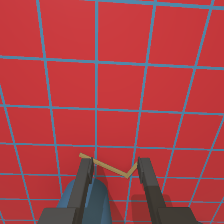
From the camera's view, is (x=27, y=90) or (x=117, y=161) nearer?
(x=27, y=90)

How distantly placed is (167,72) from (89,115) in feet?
0.258

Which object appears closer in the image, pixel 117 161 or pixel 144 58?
pixel 144 58

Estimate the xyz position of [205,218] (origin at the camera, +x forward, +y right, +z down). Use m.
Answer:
(0.192, 0.131, 0.151)

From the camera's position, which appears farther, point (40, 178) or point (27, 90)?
point (40, 178)

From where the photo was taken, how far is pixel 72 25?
102 millimetres

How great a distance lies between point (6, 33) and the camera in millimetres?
103

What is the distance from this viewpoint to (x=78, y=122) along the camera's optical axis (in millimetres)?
131

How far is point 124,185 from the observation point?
0.539 feet

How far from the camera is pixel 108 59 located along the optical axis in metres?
0.111

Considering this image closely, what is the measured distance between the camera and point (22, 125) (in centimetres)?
13.2

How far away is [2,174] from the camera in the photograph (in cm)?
15.4

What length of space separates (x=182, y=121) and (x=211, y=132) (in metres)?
0.036

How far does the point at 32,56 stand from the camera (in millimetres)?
109

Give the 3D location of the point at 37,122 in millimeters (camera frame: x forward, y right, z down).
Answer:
(131, -72, 11)

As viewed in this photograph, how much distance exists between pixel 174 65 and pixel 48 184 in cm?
18.5

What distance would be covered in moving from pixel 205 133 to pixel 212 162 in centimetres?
4.2
